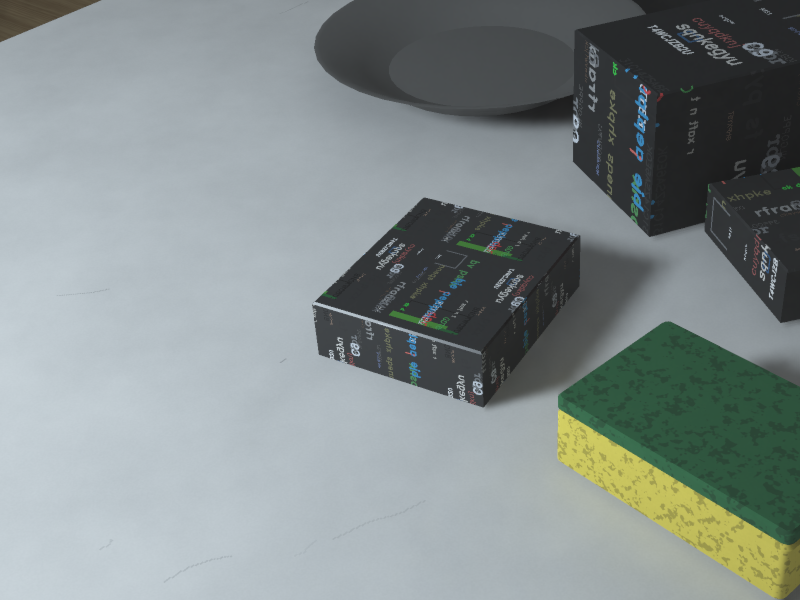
What's the depth to the plate at <461, 50> in m?

About 0.738 metres.

What's the depth to the sponge at <695, 449> in m?

About 0.409 metres.

What's the depth to the box at <449, 299> in m?

About 0.494 metres.

What's the depth to point <590, 106> in m?

About 0.592 metres.

What's the depth to point <756, 521> in m?

About 0.384 metres.

What's the depth to point <5, 275> in m?

About 0.581 metres.

What's the range from the camera to point <194, 493> in m?

About 0.453 metres.

Is point <406, 286> or point <34, 20> the nearer one?

Point <406, 286>.

